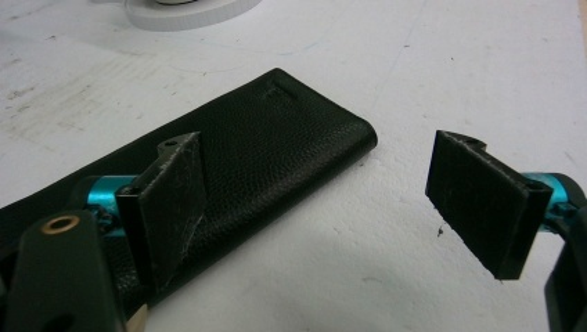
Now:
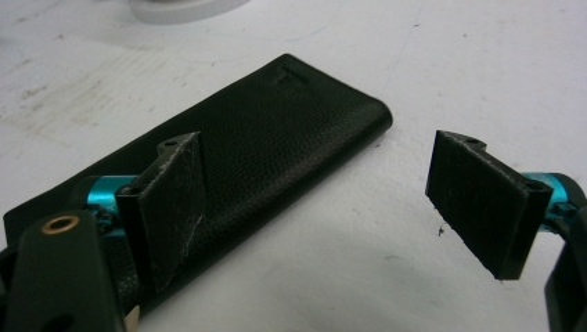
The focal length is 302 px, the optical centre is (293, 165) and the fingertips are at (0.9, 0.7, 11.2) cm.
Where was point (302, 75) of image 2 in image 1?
[291, 90]
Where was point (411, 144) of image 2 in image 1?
[395, 165]
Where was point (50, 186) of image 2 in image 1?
[31, 191]
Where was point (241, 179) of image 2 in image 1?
[224, 194]
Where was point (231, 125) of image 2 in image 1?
[218, 138]
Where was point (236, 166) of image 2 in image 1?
[219, 181]
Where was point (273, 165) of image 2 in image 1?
[256, 181]
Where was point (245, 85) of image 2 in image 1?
[235, 97]
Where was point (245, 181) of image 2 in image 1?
[227, 197]
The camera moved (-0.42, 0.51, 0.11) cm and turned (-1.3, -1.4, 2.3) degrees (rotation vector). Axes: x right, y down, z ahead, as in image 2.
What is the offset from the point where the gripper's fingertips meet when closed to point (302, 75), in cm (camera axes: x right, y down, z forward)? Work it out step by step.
Same point in image 1: (291, 90)
Lens distortion: small
With the camera's turn undone = (291, 90) rotated by (1.3, 1.4, -2.3) degrees = (295, 83)
Shift in y = 83 − 75 = 8 px, too small to triangulate
Depth by eye ≈ 18.6 cm
Right of the camera = (x − centre x) × depth ÷ focal length = (302 − 293) × 18.6 ÷ 302 = 0.6 cm
Down from the camera = (y − centre y) × depth ÷ focal length = (75 − 165) × 18.6 ÷ 302 = -5.5 cm
From the fingertips = (right, down, depth) − fingertips = (0.6, -5.5, 18.6) − (0.9, 0.7, 11.2) = (-0.3, -6.2, 7.4) cm
Is that point where the fingertips would close? no
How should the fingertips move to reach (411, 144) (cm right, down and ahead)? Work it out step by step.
Same point in image 1: (395, 165)
Lens distortion: small
With the camera's turn undone = (395, 165) rotated by (1.3, 1.4, -2.3) degrees = (403, 154)
Shift in y = 154 − 144 = 10 px
Pixels from centre = 154 − 165 = -11 px
Depth = (focal length × move down − pixels from centre × move ahead) ÷ shift = (302 × 0.51 − (-11) × 0.11) ÷ 10 = (154.02 − (-1.21)) ÷ 10 = 155.23 ÷ 10 = 15.5 cm
Right of the camera = (x − centre x) × depth ÷ focal length = (411 − 293) × 15.5 ÷ 302 = 6.1 cm
Down from the camera = (y − centre y) × depth ÷ focal length = (144 − 165) × 15.5 ÷ 302 = -1.1 cm
From the fingertips = (right, down, depth) − fingertips = (6.1, -1.1, 15.5) − (0.9, 0.7, 11.2) = (5.2, -1.8, 4.3) cm
Is that point where the fingertips would close? no
